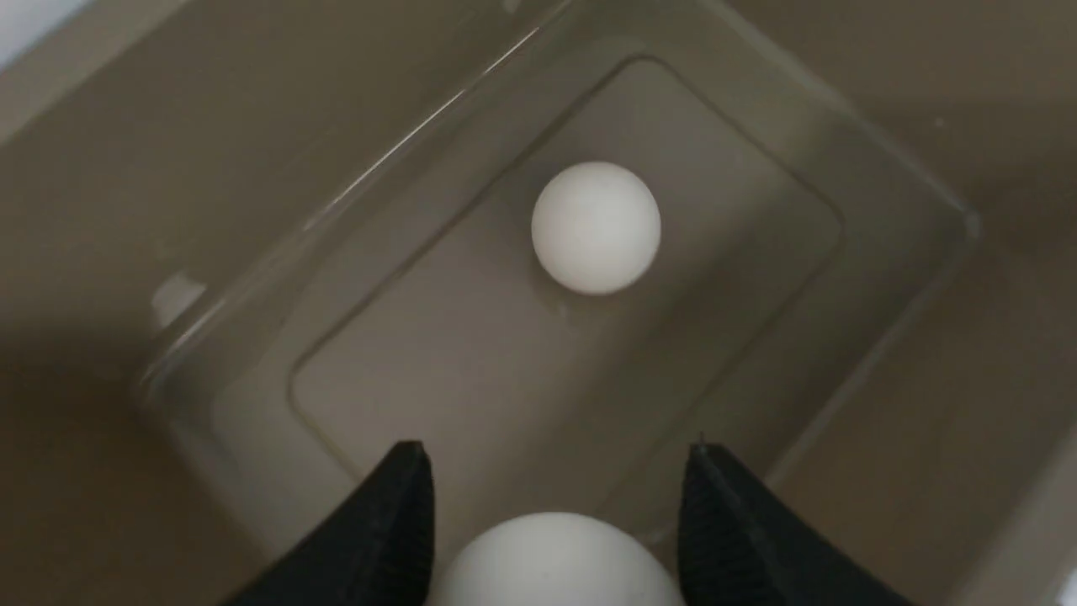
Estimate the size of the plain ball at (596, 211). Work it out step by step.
True span ≈ 4.2 cm
Opposite edges: (596, 162), (596, 295)
Apparent span = 295 − 162 = 133 px
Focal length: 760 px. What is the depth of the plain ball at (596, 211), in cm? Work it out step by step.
Distance = focal length × true span / apparent span = 760 × 4.2 / 133 = 24.0 cm
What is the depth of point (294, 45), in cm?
22.2
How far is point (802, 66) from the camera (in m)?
0.293
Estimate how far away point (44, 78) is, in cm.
18.0
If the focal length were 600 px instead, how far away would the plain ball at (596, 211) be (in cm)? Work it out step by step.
Distance = focal length × true span / apparent span = 600 × 4.2 / 133 = 18.9 cm
